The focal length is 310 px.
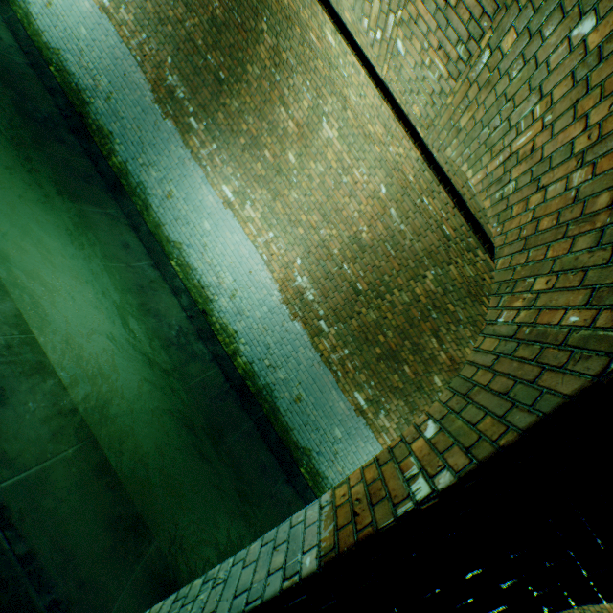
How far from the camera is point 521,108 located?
6.60 ft

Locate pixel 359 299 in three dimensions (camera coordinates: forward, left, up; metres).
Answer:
(5.95, -1.03, 0.14)

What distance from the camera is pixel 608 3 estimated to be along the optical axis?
1390 millimetres

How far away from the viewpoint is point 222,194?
634 cm

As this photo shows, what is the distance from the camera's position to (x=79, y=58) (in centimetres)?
657

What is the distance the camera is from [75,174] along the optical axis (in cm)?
588

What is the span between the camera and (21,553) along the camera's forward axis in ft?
6.18

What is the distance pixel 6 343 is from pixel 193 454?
112 inches

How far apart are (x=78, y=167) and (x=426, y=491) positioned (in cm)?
775

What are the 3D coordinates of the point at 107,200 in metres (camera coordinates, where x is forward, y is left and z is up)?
(6.16, 3.99, 2.13)

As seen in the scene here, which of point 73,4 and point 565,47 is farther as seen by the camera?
point 73,4

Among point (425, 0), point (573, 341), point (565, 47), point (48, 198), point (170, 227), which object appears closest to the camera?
point (573, 341)

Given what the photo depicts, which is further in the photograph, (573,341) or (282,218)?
(282,218)

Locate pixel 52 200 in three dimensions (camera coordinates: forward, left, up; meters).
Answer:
(5.02, 4.17, 1.73)

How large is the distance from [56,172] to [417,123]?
6.09 m

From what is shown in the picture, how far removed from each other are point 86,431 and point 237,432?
2930 mm

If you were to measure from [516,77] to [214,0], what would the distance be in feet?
20.9

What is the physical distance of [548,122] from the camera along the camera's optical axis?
5.87 ft

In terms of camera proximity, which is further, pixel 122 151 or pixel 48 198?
pixel 122 151

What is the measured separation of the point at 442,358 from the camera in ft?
17.9

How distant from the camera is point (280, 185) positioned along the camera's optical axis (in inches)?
240

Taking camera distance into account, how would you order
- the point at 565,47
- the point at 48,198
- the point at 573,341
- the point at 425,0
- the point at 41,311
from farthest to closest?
the point at 48,198
the point at 41,311
the point at 425,0
the point at 565,47
the point at 573,341

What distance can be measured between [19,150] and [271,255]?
14.7 ft
